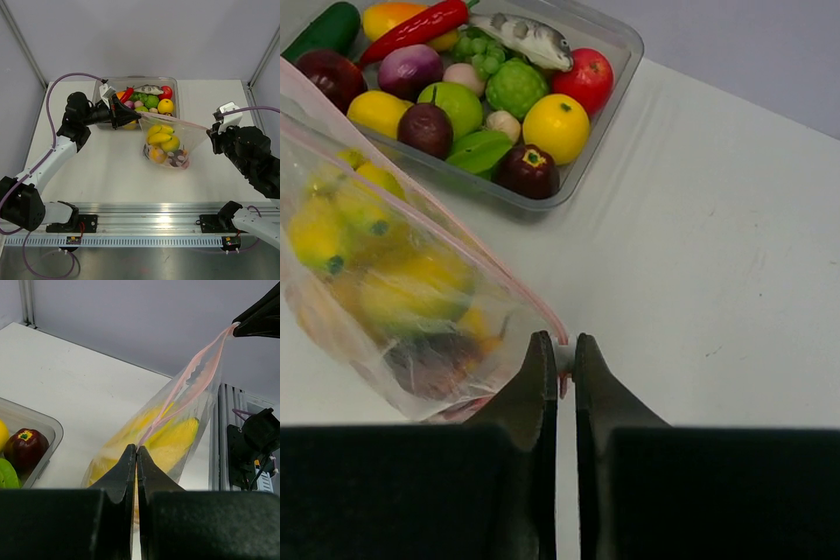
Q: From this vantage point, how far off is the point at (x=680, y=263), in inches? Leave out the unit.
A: 21.9
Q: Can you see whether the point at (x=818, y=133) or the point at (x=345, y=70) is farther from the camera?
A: point at (x=818, y=133)
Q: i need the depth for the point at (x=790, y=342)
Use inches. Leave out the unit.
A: 20.9
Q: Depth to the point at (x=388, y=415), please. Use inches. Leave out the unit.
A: 17.5
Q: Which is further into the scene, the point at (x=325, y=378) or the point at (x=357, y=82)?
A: point at (x=357, y=82)
